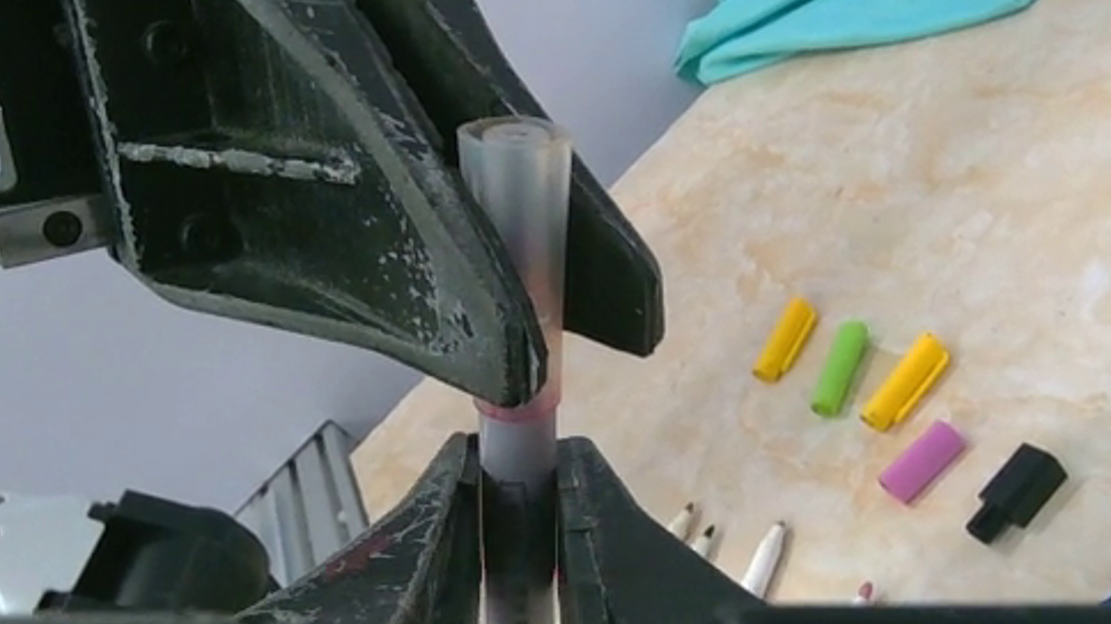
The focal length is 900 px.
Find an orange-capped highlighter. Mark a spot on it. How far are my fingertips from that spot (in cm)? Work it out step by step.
Where the fingertips would meet: pixel (523, 459), depth ~ 14.9 cm
Orange-capped highlighter: pixel (926, 359), depth ~ 33.5 cm
Ahead = object depth - fingertip depth = 33.5 - 14.9 = 18.6 cm
Right of the fingertips ~ 14.6 cm
Down from the fingertips ~ -1.2 cm
Total distance = sqrt(ahead**2 + right**2 + down**2) = sqrt(18.6**2 + 14.6**2 + (-1.2)**2) = 23.7 cm
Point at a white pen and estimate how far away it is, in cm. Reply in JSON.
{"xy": [767, 554], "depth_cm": 32.9}
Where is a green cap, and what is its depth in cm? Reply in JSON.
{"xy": [845, 354], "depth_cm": 36.7}
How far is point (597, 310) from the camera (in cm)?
11.7
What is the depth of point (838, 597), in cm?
30.5
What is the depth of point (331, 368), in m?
0.694
